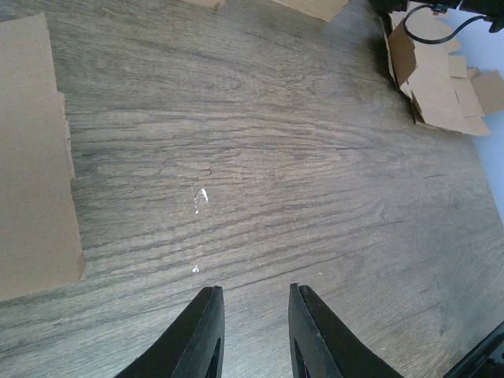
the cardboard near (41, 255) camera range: 17 cm
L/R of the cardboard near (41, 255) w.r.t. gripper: left
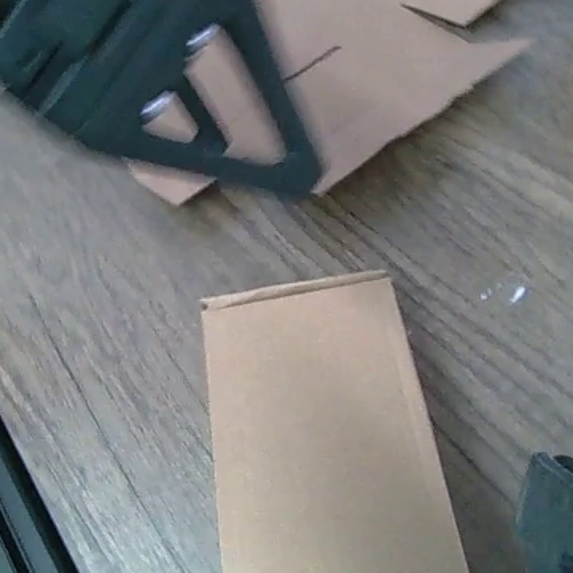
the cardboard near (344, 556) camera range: 23 cm
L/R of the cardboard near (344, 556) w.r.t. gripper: right
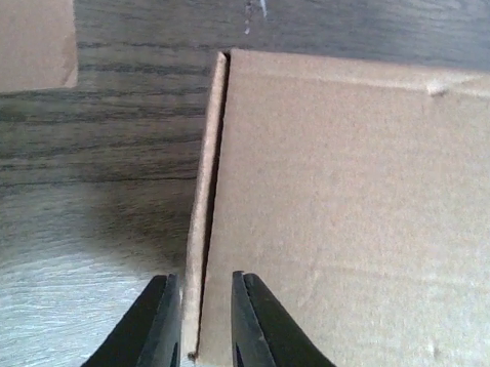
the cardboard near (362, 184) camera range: 11 cm
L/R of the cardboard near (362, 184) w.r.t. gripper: right
